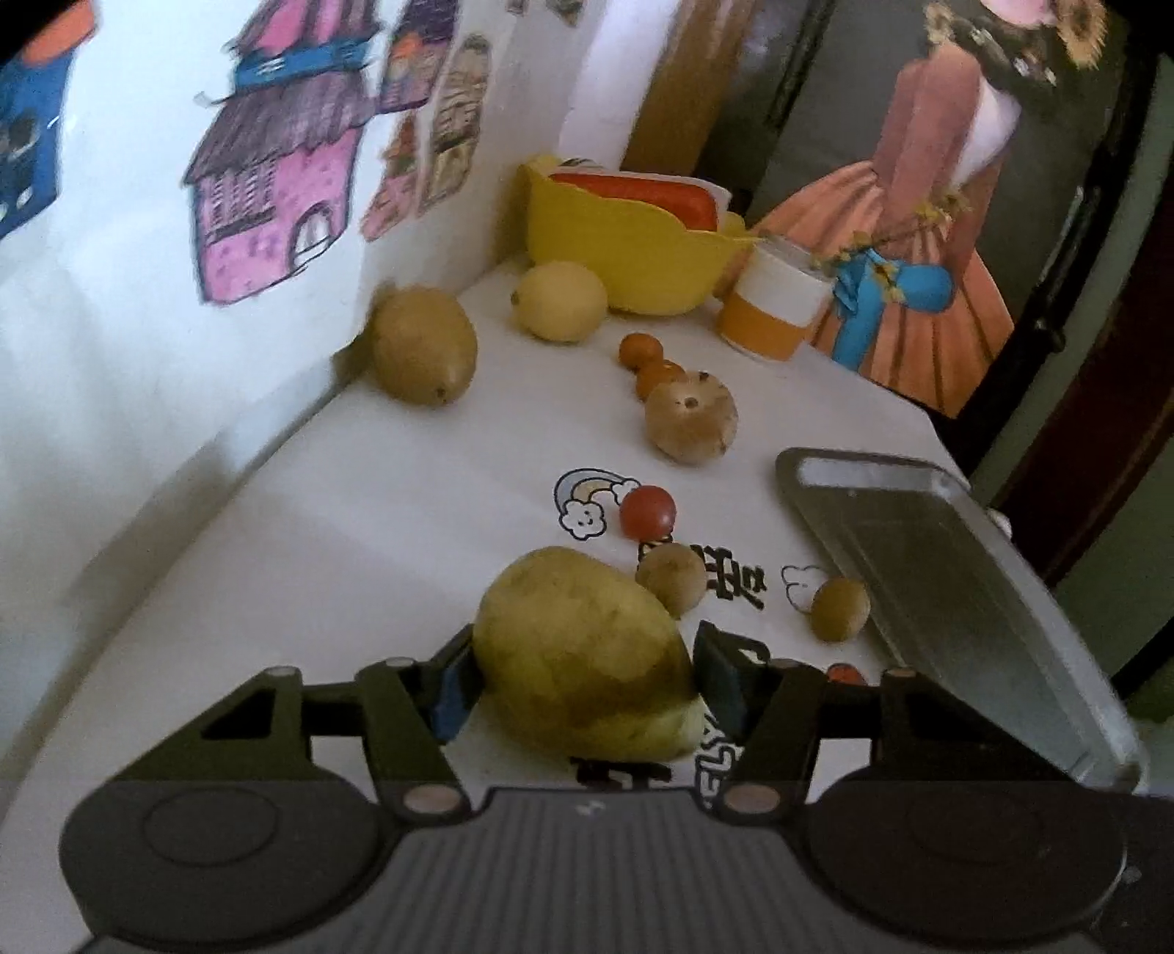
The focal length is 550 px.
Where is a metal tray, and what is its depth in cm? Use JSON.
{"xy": [963, 610], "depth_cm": 26.6}
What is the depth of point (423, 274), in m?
0.281
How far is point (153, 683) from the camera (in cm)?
11.4
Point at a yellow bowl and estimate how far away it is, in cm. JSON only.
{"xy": [658, 266], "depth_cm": 37.2}
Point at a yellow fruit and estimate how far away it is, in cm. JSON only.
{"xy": [560, 299], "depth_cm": 32.5}
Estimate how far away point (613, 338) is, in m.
0.388
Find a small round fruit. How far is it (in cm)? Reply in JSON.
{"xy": [650, 508], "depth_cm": 22.3}
